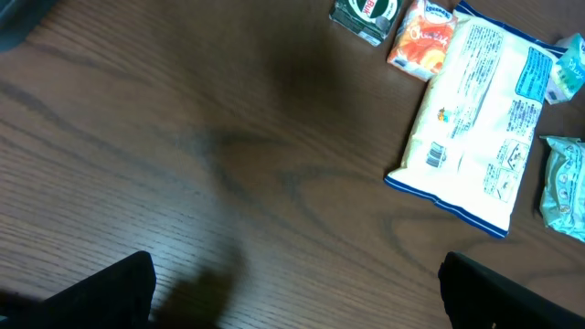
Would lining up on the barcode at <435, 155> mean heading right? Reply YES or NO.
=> YES
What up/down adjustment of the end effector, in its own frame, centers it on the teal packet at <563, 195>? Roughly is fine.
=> down 11 centimeters
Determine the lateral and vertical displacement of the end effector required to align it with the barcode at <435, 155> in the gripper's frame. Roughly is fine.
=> right 14 centimeters, down 5 centimeters
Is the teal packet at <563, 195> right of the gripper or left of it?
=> right
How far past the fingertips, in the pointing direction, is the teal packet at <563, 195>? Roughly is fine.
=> 23 centimeters
